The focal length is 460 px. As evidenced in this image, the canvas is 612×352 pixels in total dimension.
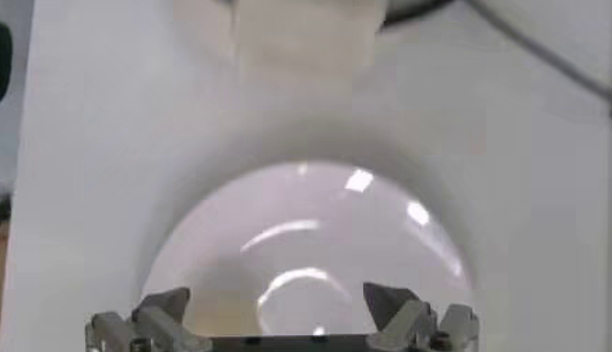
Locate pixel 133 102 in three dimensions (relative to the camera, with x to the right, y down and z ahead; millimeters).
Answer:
(-164, -69, 426)

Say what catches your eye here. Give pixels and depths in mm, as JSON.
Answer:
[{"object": "plate", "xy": [305, 232], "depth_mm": 435}]

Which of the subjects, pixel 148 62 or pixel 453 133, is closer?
pixel 148 62

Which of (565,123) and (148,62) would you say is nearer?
(148,62)

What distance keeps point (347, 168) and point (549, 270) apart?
9.40 inches

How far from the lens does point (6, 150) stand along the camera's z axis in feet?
2.813

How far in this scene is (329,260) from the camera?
1.437 feet

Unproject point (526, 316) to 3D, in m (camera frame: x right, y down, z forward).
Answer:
(0.219, 0.141, 0.473)

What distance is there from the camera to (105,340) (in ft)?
0.509

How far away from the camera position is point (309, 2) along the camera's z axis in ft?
0.824

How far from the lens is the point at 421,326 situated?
17.6 centimetres

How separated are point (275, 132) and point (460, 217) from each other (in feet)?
0.664

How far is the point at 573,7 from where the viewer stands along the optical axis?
51.8cm

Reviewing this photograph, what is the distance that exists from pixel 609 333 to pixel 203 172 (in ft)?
1.450

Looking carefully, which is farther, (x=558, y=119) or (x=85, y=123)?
(x=558, y=119)

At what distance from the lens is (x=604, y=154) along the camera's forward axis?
506 mm

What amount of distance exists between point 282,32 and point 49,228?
0.292m

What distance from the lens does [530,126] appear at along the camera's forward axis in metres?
0.496
